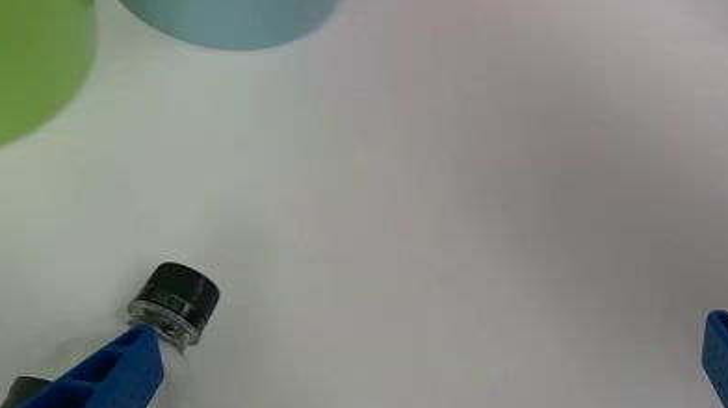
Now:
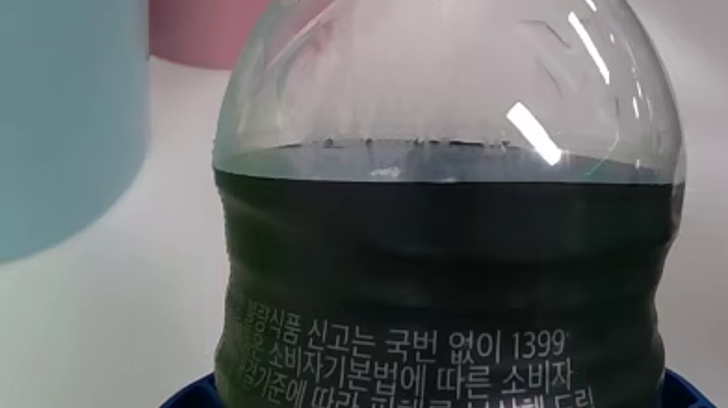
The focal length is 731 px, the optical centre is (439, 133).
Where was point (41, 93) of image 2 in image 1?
out of view
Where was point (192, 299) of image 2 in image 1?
[337, 124]
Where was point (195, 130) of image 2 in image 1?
[376, 11]
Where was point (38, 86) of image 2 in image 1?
out of view
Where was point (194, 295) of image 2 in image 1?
[339, 122]
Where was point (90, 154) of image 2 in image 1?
out of view
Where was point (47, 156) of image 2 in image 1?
out of view
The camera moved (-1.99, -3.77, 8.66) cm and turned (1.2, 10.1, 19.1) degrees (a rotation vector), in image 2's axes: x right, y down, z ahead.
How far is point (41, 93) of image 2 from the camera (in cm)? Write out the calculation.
In image 1: out of view, so can't triangulate
Depth ≈ 25.3 cm
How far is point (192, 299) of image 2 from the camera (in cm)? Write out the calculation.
In image 1: (337, 124)
Lens distortion: small
With the camera's turn undone = (337, 124) rotated by (-1.2, -10.1, -19.1) degrees = (209, 196)
Shift in y = 196 − 299 = -103 px
Pixels from centre = 196 − 133 = 63 px
Depth = (focal length × move down − pixels from centre × move ahead) ÷ shift = (731 × (-3.77) − 63 × 8.66) ÷ (-103) = (-2755.87 − 545.58) ÷ (-103) = -3301.45 ÷ (-103) = 32.1 cm
